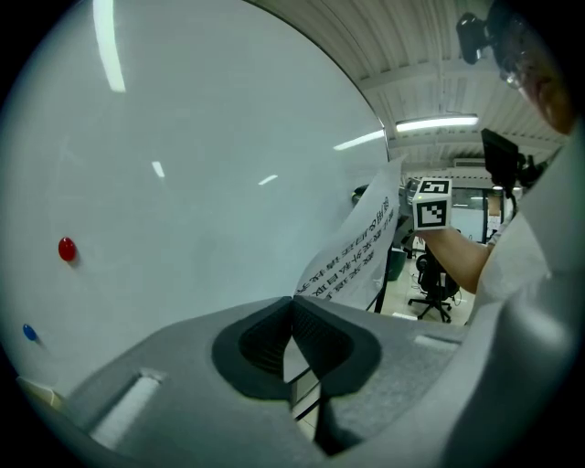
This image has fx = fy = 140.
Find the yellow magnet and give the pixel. not in frame
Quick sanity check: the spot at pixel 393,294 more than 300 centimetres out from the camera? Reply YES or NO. NO
